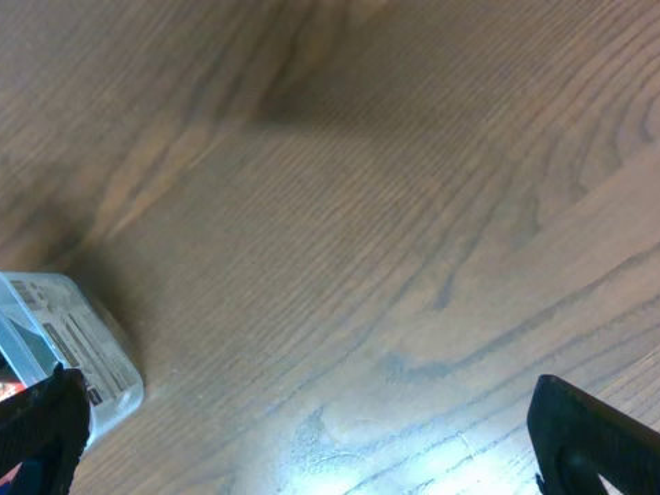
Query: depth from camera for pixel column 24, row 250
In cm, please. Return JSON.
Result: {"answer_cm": 30.5}
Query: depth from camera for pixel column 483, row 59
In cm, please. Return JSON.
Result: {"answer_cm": 28.8}
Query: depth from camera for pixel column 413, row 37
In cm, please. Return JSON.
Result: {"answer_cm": 29.1}
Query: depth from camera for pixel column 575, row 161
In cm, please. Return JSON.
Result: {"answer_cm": 28.2}
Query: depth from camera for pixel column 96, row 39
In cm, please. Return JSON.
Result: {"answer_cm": 30.6}
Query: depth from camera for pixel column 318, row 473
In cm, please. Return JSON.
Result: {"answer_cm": 28.8}
